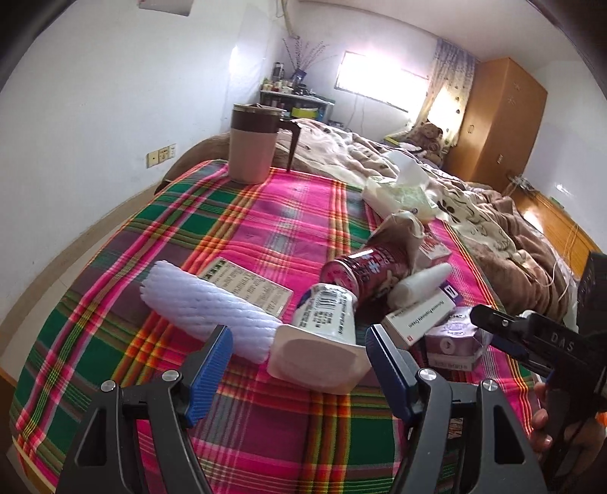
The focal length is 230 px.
Order the spot at (313, 165) and the spot at (274, 407) by distance to the camera: which is closest?
A) the spot at (274, 407) B) the spot at (313, 165)

A

Order the spot at (132, 214) and the spot at (155, 219) by distance to the camera: which is closest?
A) the spot at (132, 214) B) the spot at (155, 219)

B

Order the spot at (417, 105) and the spot at (158, 160) by distance to the camera: which is closest?
A) the spot at (158, 160) B) the spot at (417, 105)

A

Can you estimate how far the spot at (274, 407) is from the spot at (158, 160)?
A) 2216 mm B) 1456 mm

B

What's the range from the camera to the spot at (140, 104)?
A) 750 mm B) 426 mm

A

How far off is the spot at (417, 105) from the spot at (313, 165)?
A) 3967 mm B) 2292 mm C) 1325 mm D) 6864 mm

B

